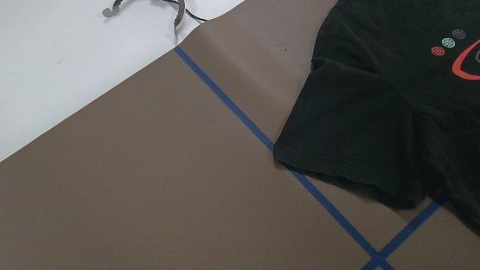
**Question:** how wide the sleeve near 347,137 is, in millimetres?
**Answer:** about 160 millimetres

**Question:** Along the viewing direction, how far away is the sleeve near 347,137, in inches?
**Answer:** about 20.5 inches

